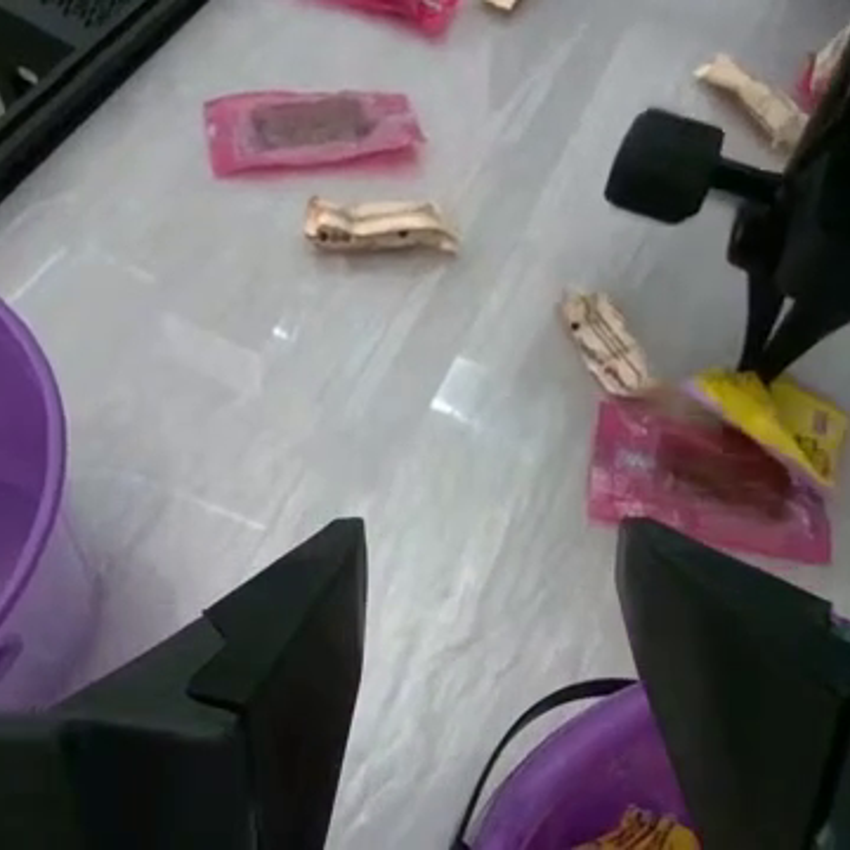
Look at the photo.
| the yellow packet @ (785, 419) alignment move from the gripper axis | 16 centimetres to the right, 6 centimetres down |
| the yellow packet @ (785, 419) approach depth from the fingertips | 24 centimetres |
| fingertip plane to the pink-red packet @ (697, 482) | 21 centimetres |
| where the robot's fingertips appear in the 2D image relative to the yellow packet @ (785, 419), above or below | below |
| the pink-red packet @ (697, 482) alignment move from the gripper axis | 11 centimetres to the right, 8 centimetres down |
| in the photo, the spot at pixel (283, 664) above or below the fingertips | below |
